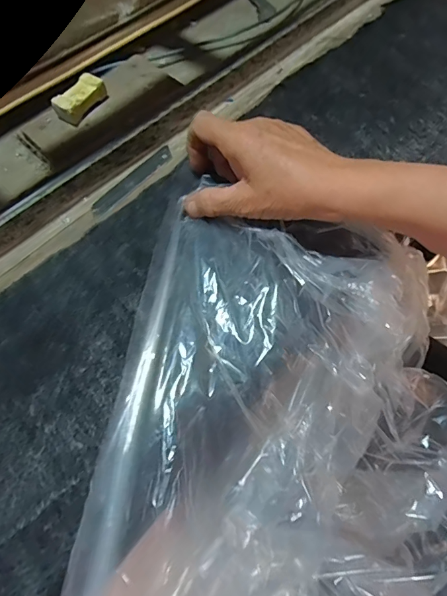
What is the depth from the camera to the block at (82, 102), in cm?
38.1
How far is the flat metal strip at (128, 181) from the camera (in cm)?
37.6
